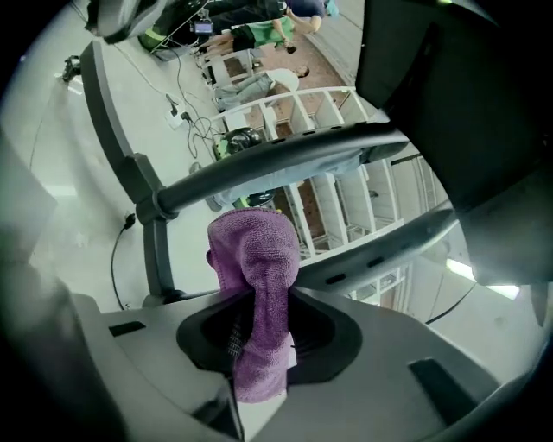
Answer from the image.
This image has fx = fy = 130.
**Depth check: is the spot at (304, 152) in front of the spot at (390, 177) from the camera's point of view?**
Yes

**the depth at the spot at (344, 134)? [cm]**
17.4

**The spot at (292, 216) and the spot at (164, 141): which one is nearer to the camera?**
spot at (164, 141)

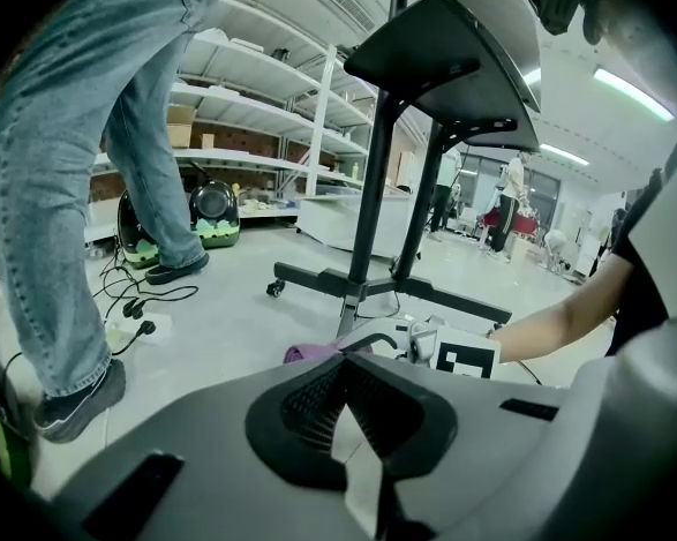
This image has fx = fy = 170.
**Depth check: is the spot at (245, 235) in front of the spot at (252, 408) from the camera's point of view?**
No

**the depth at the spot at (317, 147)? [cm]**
146.4

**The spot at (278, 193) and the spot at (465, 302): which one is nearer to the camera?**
spot at (465, 302)

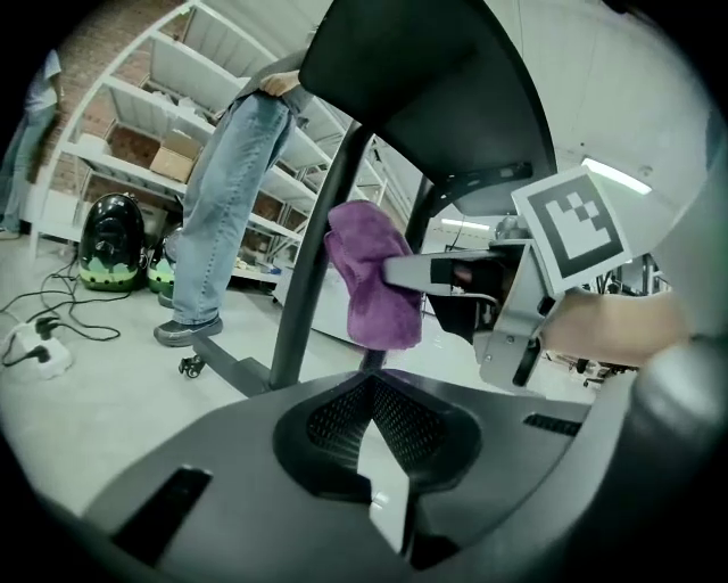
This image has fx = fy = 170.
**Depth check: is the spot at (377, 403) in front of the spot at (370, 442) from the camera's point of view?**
Yes

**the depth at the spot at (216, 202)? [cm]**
40.1

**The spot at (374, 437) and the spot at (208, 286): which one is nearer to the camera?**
spot at (374, 437)

